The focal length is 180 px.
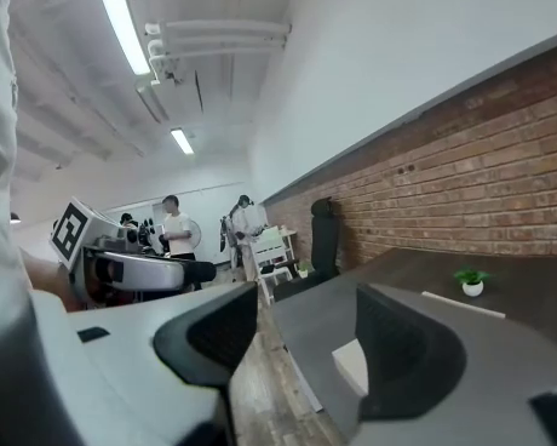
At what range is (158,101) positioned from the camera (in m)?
1.870

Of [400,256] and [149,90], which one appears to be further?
[149,90]

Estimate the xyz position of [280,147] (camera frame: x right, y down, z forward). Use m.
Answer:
(0.007, -0.953, 2.180)

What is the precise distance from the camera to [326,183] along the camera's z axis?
1.628 meters

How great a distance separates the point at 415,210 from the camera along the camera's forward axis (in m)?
0.795

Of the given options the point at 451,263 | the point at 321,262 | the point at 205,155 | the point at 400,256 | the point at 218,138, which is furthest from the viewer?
the point at 205,155

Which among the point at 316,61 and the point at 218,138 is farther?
the point at 218,138

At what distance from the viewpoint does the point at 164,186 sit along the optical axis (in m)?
4.428

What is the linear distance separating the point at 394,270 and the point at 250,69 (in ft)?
9.329

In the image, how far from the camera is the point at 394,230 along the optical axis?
0.984 metres

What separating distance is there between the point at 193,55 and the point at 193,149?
3.021m

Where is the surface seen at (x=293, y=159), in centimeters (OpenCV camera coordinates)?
(15.3, -67.8, 186.2)

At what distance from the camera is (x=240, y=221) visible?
3225mm

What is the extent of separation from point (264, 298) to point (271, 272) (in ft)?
1.809

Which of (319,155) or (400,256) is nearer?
(400,256)

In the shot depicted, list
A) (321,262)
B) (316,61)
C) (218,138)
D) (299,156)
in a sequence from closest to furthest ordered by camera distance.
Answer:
1. (316,61)
2. (321,262)
3. (299,156)
4. (218,138)

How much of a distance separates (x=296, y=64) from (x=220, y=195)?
3906 mm

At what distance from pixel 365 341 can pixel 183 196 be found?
517.7cm

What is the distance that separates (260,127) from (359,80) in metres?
2.472

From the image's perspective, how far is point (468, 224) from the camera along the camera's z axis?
1.762ft

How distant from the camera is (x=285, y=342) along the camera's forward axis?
1.741 feet

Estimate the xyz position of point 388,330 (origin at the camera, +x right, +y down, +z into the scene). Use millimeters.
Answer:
(47, 50, 69)

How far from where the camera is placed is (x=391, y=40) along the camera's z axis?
0.454m
